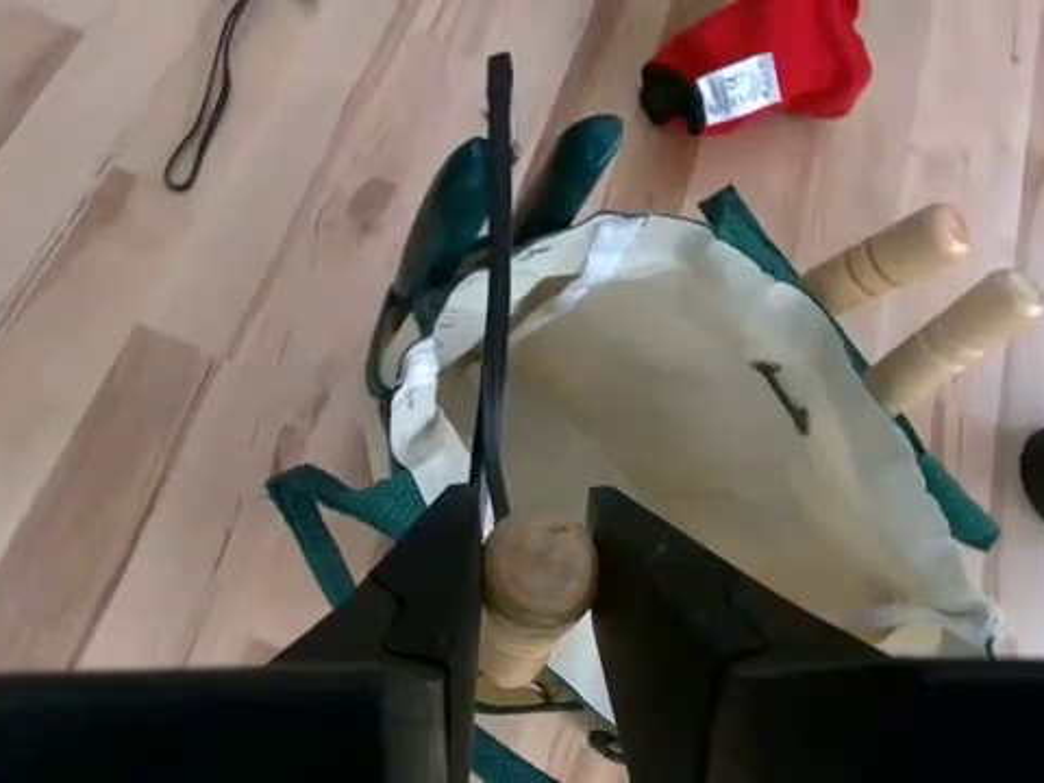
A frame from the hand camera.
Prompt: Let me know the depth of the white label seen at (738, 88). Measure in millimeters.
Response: 360 mm.

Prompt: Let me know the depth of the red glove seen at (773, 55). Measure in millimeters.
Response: 364 mm.

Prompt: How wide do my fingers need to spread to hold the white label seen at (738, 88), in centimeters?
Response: 2.7 cm.

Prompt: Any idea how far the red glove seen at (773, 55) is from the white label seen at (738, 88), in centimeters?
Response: 2.8 cm.

